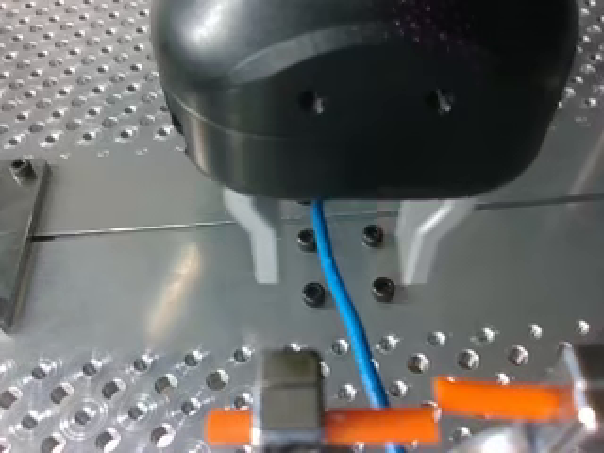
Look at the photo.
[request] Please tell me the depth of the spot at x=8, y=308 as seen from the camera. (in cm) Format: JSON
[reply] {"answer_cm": 24.3}
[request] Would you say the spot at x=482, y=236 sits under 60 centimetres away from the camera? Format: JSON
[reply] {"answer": true}
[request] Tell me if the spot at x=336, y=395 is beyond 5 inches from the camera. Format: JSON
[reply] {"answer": true}
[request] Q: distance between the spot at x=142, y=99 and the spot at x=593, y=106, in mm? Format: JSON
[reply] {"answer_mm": 257}
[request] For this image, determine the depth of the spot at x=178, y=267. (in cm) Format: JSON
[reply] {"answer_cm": 26.0}
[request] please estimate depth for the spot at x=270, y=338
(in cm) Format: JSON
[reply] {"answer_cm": 23.6}
